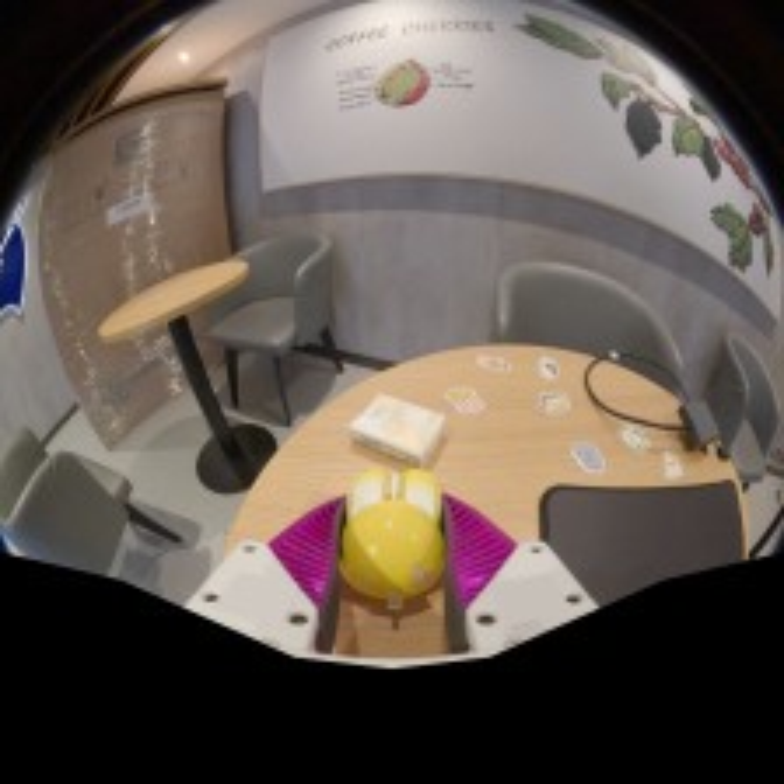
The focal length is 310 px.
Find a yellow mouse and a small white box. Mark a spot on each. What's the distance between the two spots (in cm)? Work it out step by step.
Yellow mouse: at (390, 547), depth ≈ 11.6 cm
Small white box: at (397, 425), depth ≈ 24.1 cm
Gap in the image plane ≈ 3.9 cm
Depth gap = 24.1 − 11.6 = 12.5 cm
Distance = √(gap in the image plane² + depth gap²) = √(3.9² + 12.5²) = 13.1 cm
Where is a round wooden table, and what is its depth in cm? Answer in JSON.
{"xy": [526, 439], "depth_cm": 24.9}
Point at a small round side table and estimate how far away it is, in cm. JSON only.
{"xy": [176, 295], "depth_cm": 64.7}
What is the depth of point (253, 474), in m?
1.123
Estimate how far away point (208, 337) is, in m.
1.247
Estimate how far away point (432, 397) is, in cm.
29.9
